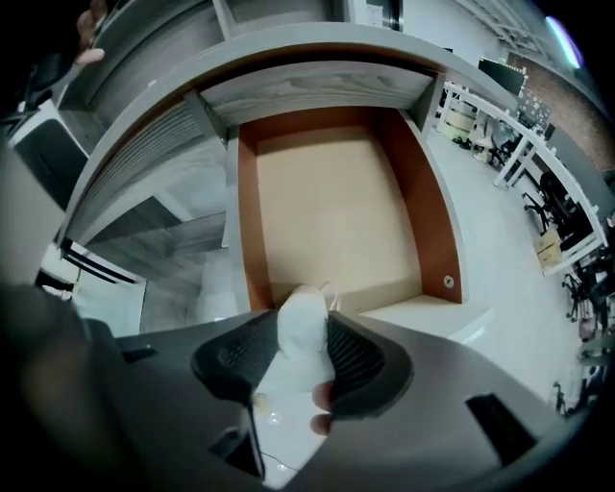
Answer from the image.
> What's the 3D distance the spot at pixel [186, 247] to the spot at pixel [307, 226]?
67.9 centimeters
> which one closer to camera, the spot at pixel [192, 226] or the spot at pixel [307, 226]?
the spot at pixel [307, 226]
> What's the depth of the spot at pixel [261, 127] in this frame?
15.4 centimeters
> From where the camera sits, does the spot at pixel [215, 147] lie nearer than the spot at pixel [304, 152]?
yes
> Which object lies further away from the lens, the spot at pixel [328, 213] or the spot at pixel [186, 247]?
the spot at pixel [186, 247]
